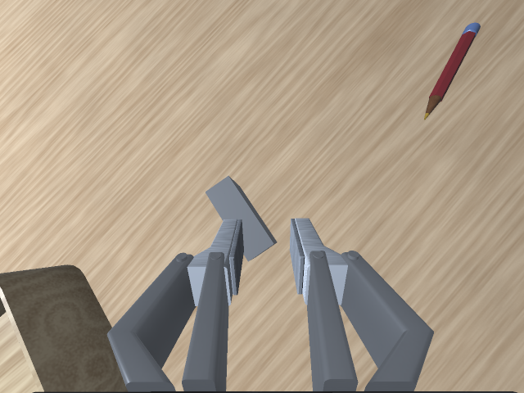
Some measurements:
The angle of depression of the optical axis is 77°.
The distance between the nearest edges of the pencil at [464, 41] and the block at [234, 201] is 0.164m.
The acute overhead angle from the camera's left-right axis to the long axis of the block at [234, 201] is 56°.
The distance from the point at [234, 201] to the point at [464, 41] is 0.243m.
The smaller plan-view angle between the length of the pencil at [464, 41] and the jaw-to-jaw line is 59°.
